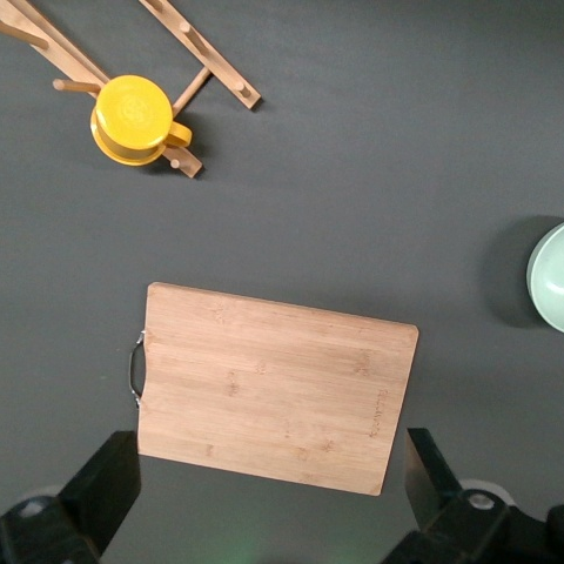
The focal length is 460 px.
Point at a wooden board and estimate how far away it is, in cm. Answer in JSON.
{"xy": [263, 388], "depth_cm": 57.5}
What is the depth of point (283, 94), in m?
0.500
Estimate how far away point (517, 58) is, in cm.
47.9
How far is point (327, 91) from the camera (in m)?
0.497
